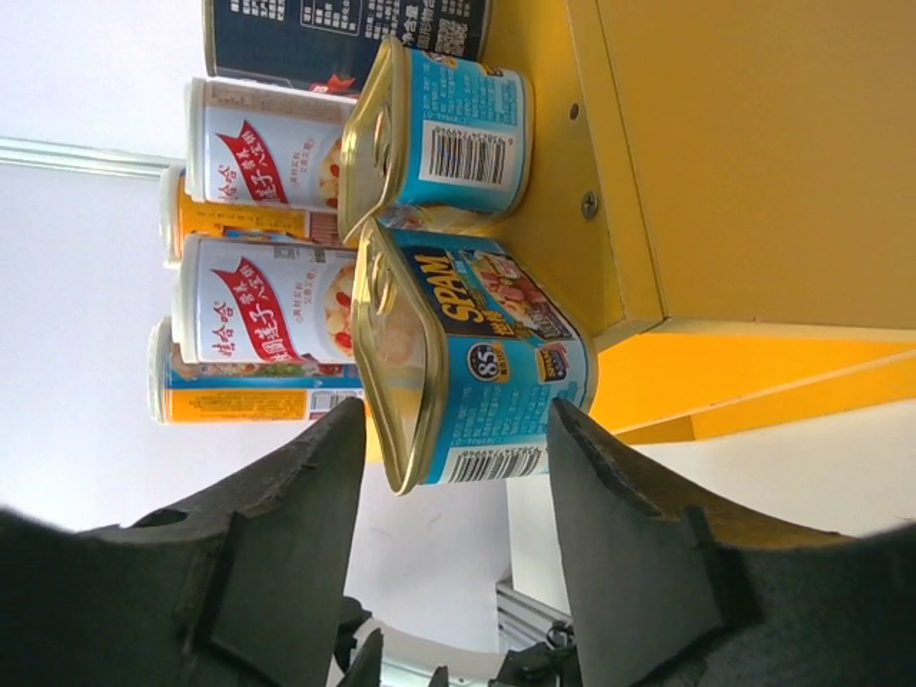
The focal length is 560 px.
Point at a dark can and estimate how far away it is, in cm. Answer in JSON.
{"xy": [296, 43], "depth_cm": 21.2}
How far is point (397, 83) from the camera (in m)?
0.171
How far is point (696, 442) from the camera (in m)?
0.578
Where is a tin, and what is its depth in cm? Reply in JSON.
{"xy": [252, 301], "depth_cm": 26.6}
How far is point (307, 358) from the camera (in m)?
0.294
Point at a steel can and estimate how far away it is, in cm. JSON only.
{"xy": [468, 351], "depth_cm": 14.5}
